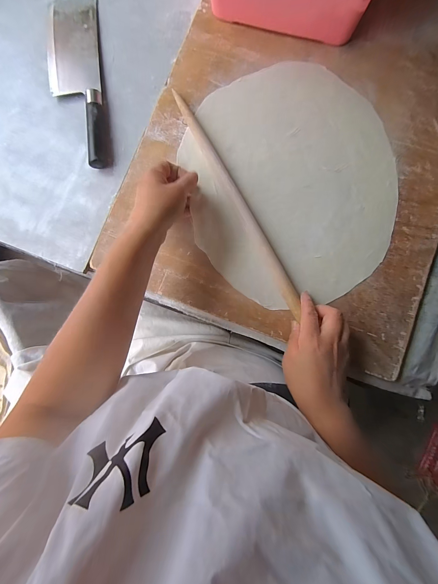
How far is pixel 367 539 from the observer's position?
159 mm

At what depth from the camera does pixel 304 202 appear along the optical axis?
385mm

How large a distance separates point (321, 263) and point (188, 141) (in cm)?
26.7

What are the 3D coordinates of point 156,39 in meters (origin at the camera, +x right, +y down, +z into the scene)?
(-0.100, -0.400, 0.418)

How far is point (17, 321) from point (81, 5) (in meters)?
0.527

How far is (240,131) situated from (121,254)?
0.273 metres

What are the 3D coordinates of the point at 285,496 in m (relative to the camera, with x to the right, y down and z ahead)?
(0.041, 0.126, 0.163)

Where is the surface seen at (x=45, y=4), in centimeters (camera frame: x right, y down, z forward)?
(-27.4, -45.5, 41.7)

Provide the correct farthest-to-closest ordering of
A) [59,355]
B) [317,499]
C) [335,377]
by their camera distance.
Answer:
[335,377] → [59,355] → [317,499]

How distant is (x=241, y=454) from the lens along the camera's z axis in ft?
0.591

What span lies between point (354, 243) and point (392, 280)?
2.92 inches

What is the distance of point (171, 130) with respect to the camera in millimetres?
401

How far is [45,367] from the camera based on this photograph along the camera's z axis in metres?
0.244

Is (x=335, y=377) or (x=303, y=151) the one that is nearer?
(x=335, y=377)

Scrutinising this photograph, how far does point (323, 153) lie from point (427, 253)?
20.7 cm

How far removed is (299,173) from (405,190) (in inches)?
6.22

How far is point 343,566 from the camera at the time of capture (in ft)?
0.483

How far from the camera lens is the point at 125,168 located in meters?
0.399

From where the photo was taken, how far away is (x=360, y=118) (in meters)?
0.393

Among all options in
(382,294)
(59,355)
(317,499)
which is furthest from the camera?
(382,294)

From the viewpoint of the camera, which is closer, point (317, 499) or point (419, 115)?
point (317, 499)

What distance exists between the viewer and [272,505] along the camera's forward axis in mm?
154

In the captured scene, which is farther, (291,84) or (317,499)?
(291,84)
